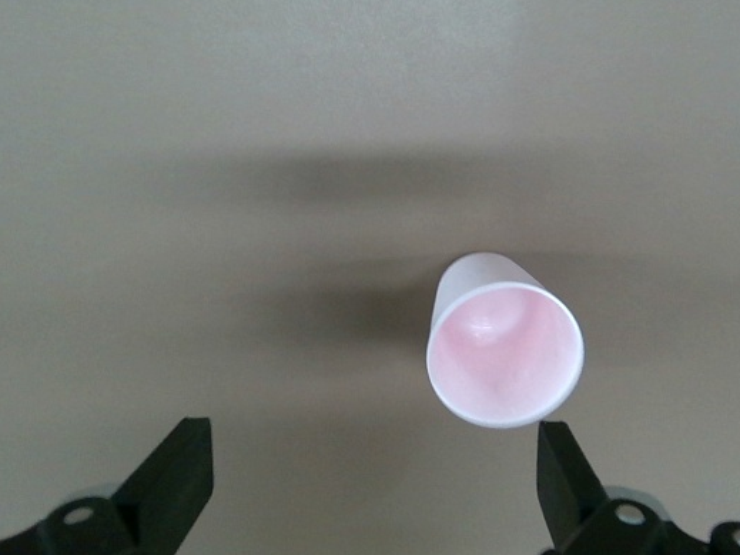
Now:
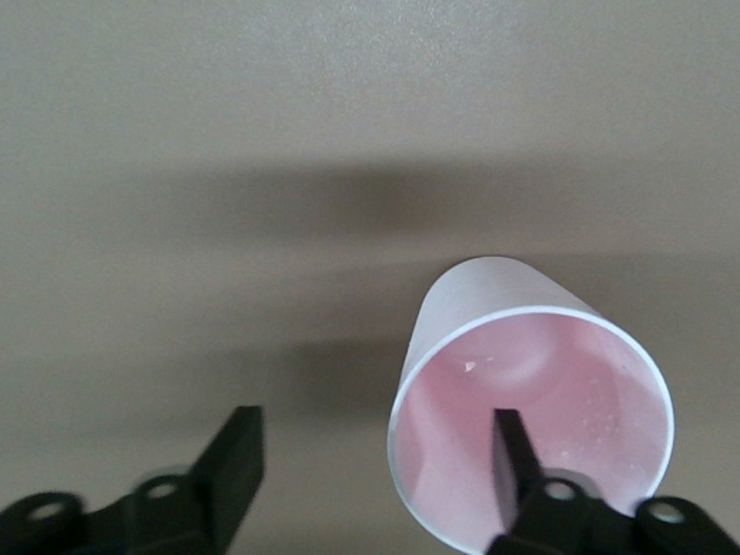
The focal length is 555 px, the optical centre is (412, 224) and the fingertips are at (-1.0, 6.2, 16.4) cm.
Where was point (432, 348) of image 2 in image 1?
[451, 305]
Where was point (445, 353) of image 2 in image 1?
[460, 309]
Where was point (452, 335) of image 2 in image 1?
[464, 298]
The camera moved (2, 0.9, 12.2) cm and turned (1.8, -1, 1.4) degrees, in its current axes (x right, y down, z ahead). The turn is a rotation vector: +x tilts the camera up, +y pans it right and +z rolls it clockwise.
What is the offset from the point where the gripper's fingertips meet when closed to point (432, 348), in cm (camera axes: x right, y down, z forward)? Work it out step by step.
In image 1: (451, 305)
Lens distortion: small
Corrected for the turn = (451, 305) rotated by (-1.8, 1, -1.4) degrees = (463, 322)
Disparity in x = 463 - 432 = 31 px
Pixels from centre = 463 - 412 = 51 px
Depth = (focal length * move right - pixels from centre * move ahead) / disparity = (555 * 2 - 51 * 12.2) / 31 = (1110 - 622.2) / 31 = 487.8 / 31 = 15.7 cm
Right of the camera = (x - centre x) * depth / focal length = (432 - 412) * 15.7 / 555 = 0.6 cm
Down from the camera = (y - centre y) * depth / focal length = (348 - 224) * 15.7 / 555 = 3.5 cm
From the fingertips = (right, down, depth) - fingertips = (0.6, 3.5, 15.7) - (-1.0, 6.2, 16.4) = (1.6, -2.7, -0.7) cm
Between the fingers? no
